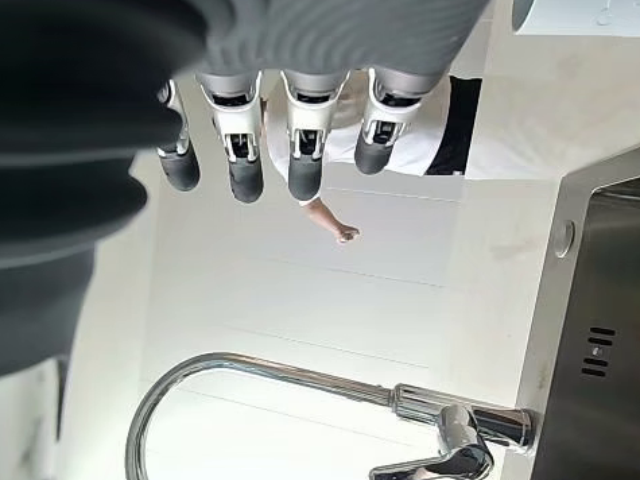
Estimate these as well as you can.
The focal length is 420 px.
Looking at the surface at (577, 147) and the surface at (235, 95), the one further back is the surface at (577, 147).
Looking at the surface at (636, 223) and the surface at (47, 459), the one further back is the surface at (636, 223).
Looking at the surface at (573, 448) and the surface at (394, 107), the one further back is the surface at (573, 448).
The distance from the camera to the surface at (495, 273) comes out to 65.1 cm.
The actual distance between the surface at (47, 459) and the surface at (235, 95) is close to 10.3 cm.
The estimated distance from the surface at (636, 223) to the surface at (573, 448) is 21.1 cm.
The segment joining the surface at (495, 273) and the surface at (394, 107) has a length of 55.9 cm.
